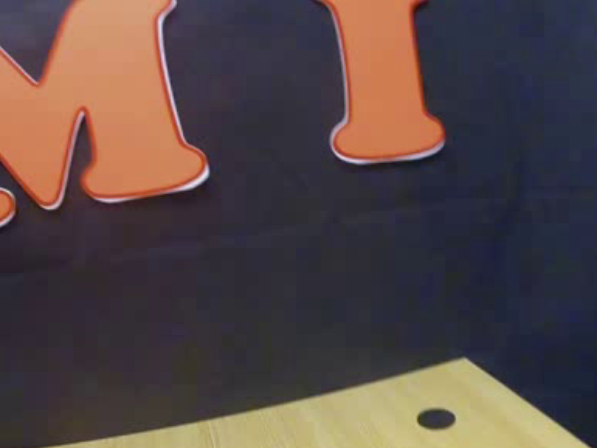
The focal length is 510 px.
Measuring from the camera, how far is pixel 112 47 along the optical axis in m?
0.55

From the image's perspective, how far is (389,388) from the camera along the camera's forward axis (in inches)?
28.22

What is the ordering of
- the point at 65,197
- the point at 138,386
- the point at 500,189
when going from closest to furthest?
the point at 65,197
the point at 138,386
the point at 500,189

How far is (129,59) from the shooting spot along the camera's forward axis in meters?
0.56

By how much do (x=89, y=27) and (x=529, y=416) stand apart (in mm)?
800

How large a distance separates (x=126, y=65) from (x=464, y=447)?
669 mm

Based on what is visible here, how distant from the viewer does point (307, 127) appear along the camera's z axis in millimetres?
628

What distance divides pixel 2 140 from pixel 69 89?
0.361 ft

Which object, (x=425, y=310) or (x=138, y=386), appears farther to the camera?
(x=425, y=310)

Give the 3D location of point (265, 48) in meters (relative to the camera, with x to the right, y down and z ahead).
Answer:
(-0.031, -0.255, 0.598)

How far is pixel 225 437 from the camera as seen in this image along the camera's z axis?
2.012 ft

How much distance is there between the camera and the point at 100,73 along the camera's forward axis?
1.804ft

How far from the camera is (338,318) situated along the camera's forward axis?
69.1 cm

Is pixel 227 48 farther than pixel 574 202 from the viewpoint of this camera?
No

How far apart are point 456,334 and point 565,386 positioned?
0.957 feet

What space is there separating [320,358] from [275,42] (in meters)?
0.50

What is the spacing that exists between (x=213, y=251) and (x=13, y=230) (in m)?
0.26

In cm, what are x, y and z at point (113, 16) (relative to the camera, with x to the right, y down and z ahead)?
(-20.9, -30.8, 54.4)

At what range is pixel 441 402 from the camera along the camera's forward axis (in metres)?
0.65

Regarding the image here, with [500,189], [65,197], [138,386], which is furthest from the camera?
[500,189]

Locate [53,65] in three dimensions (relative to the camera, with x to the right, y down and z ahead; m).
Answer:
(-0.284, -0.238, 0.534)

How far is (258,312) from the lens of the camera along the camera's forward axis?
0.66m
